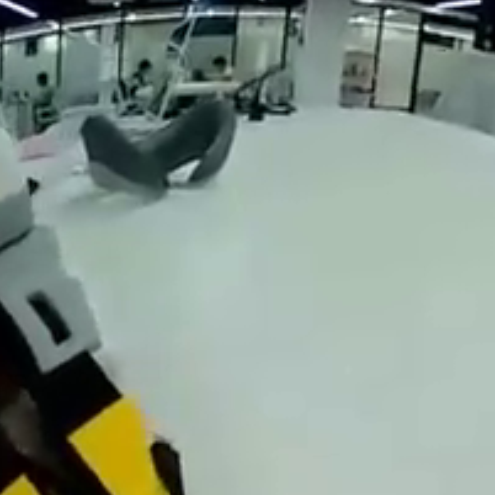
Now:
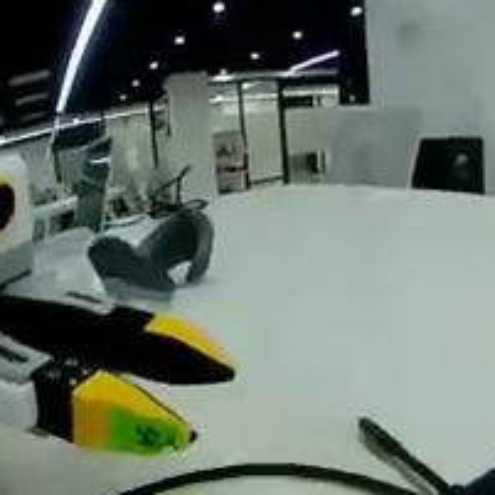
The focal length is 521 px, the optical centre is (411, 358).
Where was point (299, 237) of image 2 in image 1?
[357, 163]
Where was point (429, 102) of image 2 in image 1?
out of view
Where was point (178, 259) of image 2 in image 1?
[185, 158]
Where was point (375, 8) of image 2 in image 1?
out of view
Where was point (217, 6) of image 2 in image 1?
out of view
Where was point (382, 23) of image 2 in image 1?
out of view
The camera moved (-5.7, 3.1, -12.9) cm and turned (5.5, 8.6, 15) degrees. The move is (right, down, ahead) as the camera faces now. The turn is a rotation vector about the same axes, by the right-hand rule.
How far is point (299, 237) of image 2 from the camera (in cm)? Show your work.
Same point in image 1: (357, 163)
Lens distortion: too large to triangulate
Estimated depth ≈ 83.4 cm
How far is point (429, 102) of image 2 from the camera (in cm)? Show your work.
Same point in image 1: out of view, so can't triangulate
Estimated depth ≈ 278.3 cm
